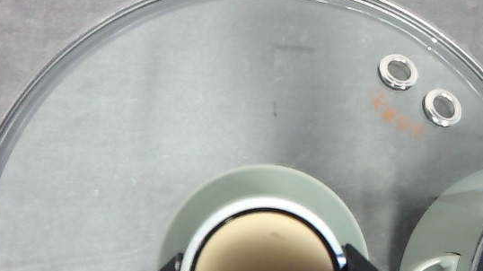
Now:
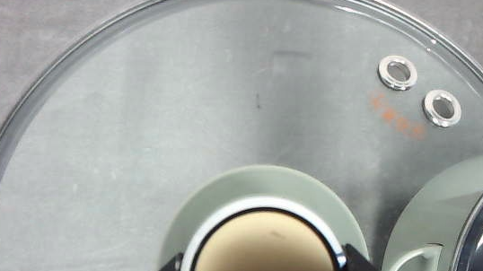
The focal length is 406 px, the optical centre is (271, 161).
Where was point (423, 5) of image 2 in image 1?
[439, 14]
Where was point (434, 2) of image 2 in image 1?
[450, 11]
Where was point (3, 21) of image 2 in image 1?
[29, 32]
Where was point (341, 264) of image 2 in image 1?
on the gripper
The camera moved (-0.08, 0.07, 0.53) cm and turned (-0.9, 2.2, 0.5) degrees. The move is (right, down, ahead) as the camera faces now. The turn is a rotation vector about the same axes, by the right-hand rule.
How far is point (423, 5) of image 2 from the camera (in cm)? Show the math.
In image 1: (439, 14)
Lens distortion: small
Corrected for the turn = (439, 14) rotated by (0.9, -2.2, -0.5) degrees = (421, 8)
Shift in y = 8 - 5 = 3 px, too small to triangulate
Estimated depth ~ 43.5 cm
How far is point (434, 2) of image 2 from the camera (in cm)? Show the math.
In image 1: (450, 11)
Lens distortion: small
Corrected for the turn = (450, 11) rotated by (0.9, -2.2, -0.5) degrees = (431, 5)
Shift in x = 431 - 434 = -3 px, too small to triangulate
Estimated depth ~ 43.7 cm
